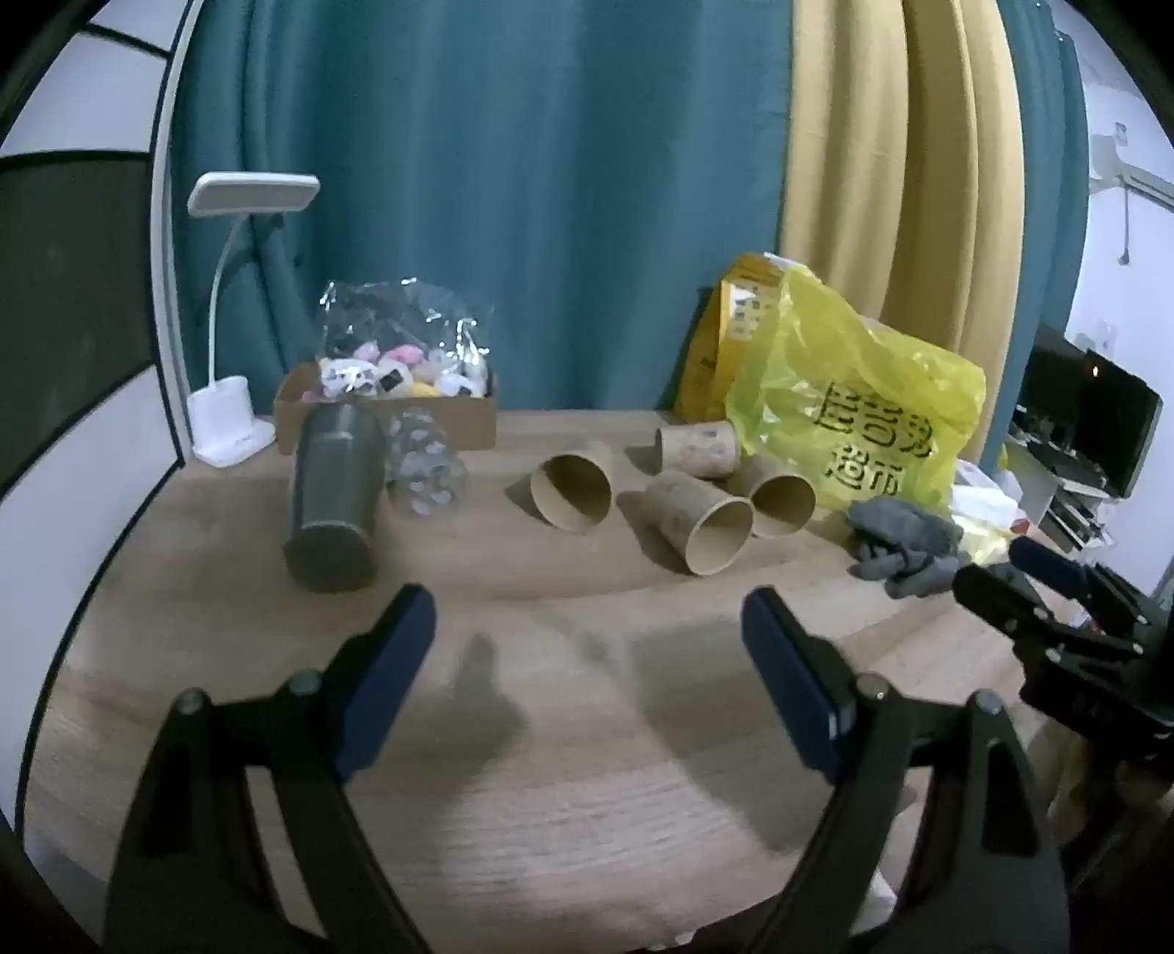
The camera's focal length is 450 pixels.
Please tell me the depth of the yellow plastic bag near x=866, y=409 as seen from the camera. 43.4cm.
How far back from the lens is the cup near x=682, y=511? 33.4cm.
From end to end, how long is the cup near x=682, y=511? 9.1cm.
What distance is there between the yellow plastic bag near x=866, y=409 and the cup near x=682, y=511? 28.3cm.
